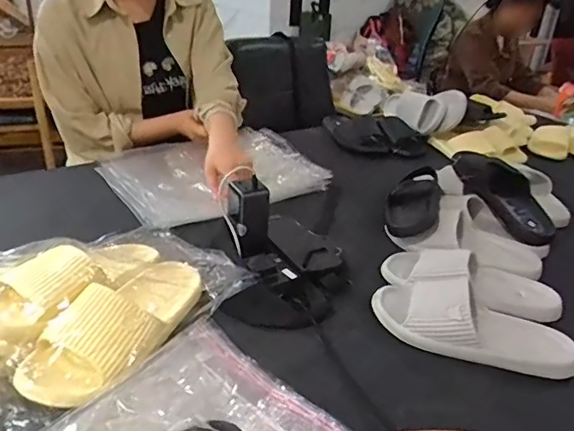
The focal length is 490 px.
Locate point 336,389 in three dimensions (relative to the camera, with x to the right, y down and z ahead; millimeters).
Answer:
(59, 208, 587)

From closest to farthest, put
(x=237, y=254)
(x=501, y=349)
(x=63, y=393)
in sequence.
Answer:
1. (x=63, y=393)
2. (x=501, y=349)
3. (x=237, y=254)

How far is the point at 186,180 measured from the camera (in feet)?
3.519

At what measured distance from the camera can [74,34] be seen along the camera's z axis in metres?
1.120

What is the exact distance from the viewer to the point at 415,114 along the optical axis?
56.78 inches

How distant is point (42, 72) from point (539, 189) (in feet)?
3.940

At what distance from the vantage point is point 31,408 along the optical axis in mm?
514

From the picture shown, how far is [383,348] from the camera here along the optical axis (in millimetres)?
663

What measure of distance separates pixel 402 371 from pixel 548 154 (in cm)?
114.1

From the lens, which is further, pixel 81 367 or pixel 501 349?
pixel 501 349

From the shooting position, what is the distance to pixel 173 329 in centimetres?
62.6

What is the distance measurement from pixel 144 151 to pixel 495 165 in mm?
759

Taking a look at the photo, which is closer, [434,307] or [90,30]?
[434,307]

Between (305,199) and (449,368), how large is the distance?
1.600ft

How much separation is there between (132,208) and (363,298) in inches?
18.62

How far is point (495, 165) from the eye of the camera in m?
0.964

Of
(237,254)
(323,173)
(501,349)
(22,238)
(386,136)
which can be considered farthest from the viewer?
(386,136)

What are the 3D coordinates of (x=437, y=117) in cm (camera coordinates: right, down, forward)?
(42.3, -27.6, 136.7)

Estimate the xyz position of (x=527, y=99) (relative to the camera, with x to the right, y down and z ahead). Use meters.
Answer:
(1.120, -0.540, 2.241)

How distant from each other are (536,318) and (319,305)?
0.320 m

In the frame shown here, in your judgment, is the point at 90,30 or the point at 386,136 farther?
the point at 386,136

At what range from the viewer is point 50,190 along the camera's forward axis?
940 millimetres

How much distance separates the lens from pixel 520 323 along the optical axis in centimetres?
67.8
